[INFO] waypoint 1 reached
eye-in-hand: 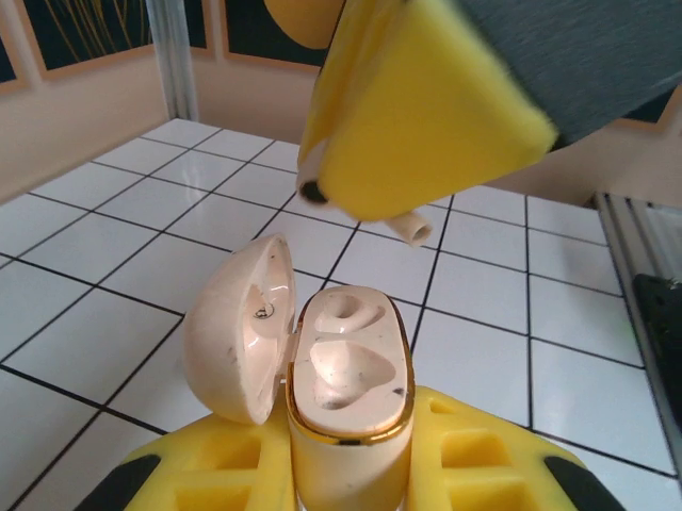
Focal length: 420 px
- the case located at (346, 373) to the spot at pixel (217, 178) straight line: 0.547 meters.
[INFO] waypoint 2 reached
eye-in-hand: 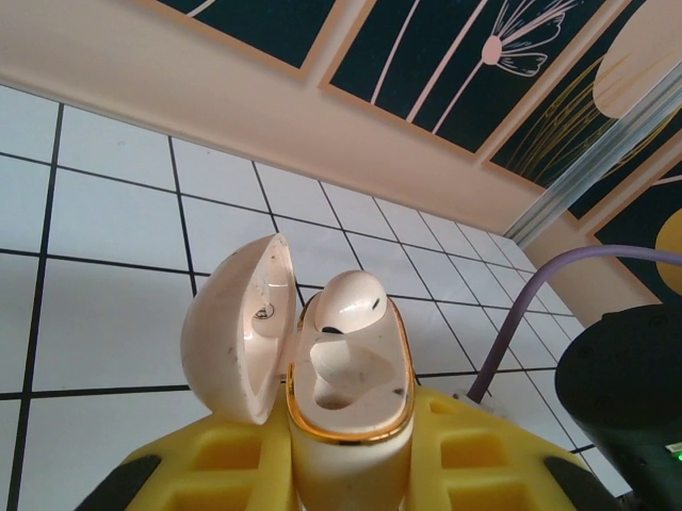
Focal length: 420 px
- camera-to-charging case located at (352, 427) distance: 0.063 meters.
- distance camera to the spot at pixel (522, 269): 0.780 meters.
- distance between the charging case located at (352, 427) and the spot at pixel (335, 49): 0.513 meters.
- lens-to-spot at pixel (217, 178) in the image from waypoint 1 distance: 0.582 meters.
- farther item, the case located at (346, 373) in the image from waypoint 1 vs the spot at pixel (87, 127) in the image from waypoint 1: The spot at pixel (87, 127) in the image from waypoint 1.
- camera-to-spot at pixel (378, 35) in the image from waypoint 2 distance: 0.502 meters.
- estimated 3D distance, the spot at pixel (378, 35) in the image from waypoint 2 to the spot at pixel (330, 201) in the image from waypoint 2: 0.208 meters.
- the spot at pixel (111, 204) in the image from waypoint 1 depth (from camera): 0.512 meters.
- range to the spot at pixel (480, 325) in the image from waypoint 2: 0.539 meters.
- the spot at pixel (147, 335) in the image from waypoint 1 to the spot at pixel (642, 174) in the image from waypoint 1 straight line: 0.676 meters.
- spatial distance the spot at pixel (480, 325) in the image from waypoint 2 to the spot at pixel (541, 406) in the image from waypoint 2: 0.115 meters.
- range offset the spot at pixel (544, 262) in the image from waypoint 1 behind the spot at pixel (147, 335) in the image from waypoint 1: 0.125 meters.
